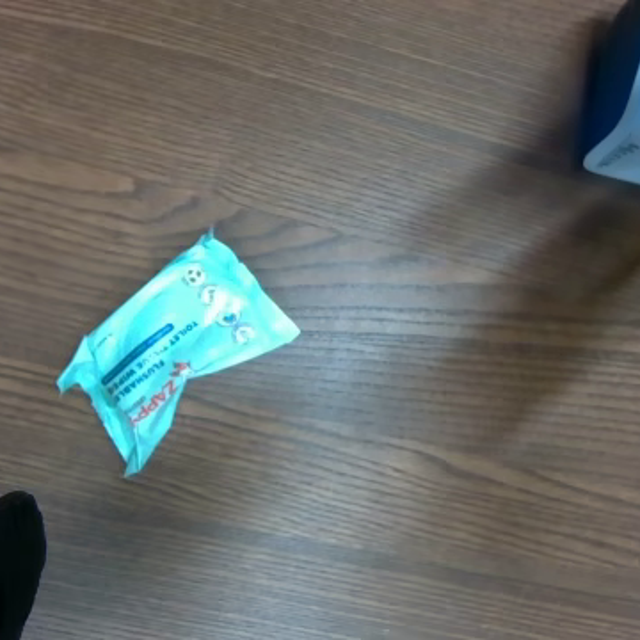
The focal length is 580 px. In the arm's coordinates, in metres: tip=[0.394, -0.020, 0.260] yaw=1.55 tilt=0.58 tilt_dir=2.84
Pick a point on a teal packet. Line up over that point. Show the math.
Teal packet: at (200, 320)
Going straight down, the gripper lands at: (252, 418)
Offset right in the image ≈ -0.033 m
Offset up in the image ≈ 0.057 m
Image right, in the arm's axes = (cos(yaw), sin(yaw)) = (cos(1.55), sin(1.55)) = (0.021, 1.000)
Image up, in the arm's axes = (-sin(yaw), cos(yaw)) = (-1.000, 0.021)
Move = offset right × image right + offset up × image up = -0.033 × (0.021, 1.000) + 0.057 × (-1.000, 0.021) = (-0.058, -0.032) m
New position = tip + move = (0.394, -0.020) + (-0.058, -0.032) = (0.336, -0.052) m
Length of the move = √((-0.058)² + (-0.032)²) = 0.066 m
Lined up to begin with (within 0.02 m)? 0.066 ≥ 0.02, so no
